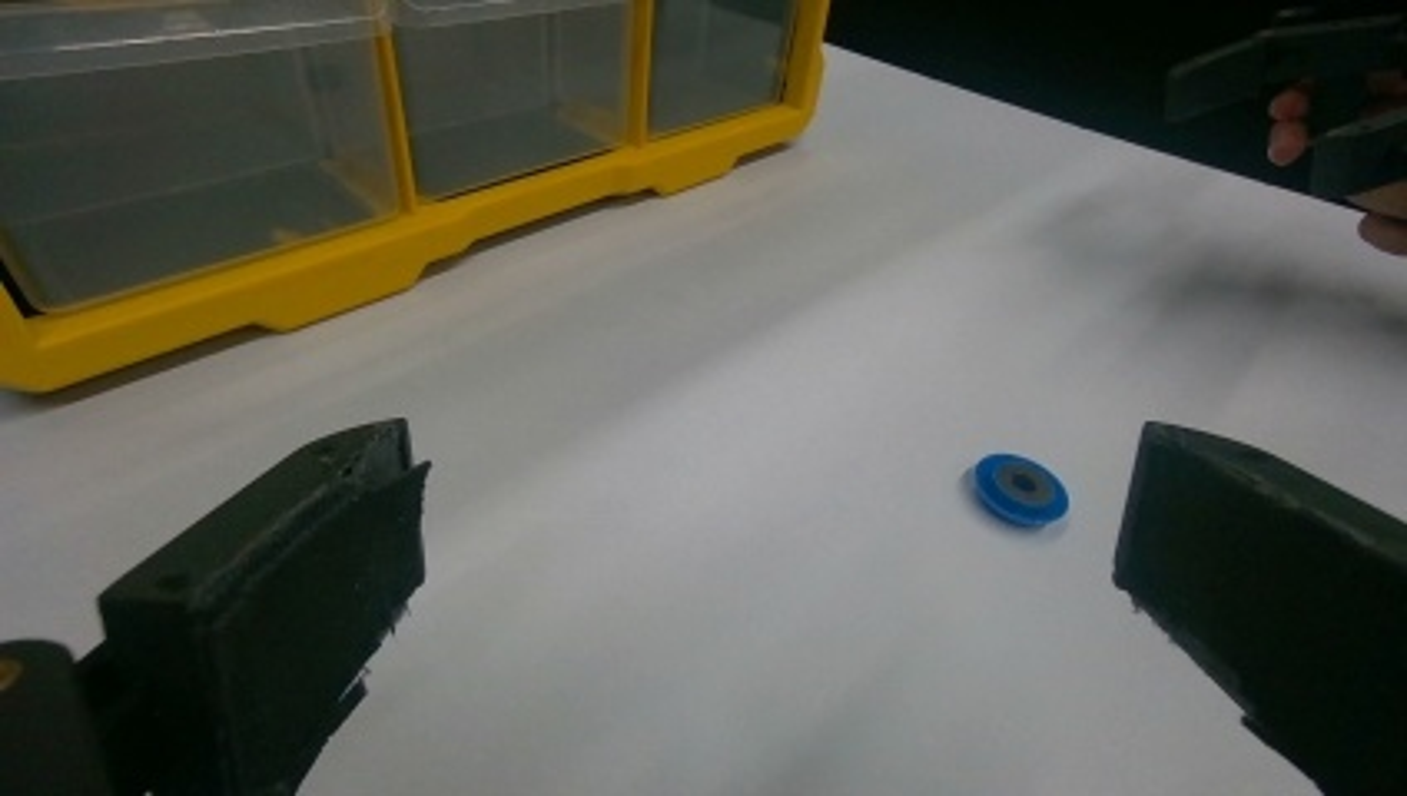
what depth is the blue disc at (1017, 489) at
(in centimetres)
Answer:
22.6 centimetres.
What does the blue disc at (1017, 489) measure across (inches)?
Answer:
1.2 inches.
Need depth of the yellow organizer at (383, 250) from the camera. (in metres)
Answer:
0.265 metres.
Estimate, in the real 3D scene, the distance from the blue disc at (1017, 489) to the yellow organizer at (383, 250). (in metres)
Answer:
0.236 metres.
